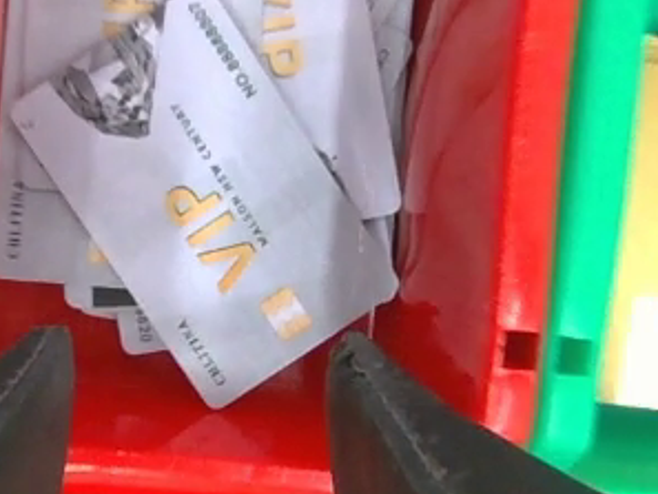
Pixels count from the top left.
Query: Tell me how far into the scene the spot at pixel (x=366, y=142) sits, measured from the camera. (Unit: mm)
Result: About 225 millimeters
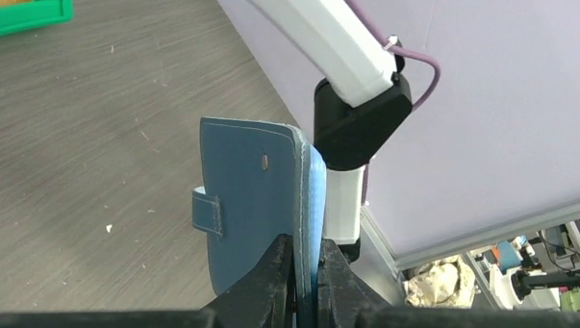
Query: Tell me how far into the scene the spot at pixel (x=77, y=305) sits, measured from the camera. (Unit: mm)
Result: About 439 millimeters
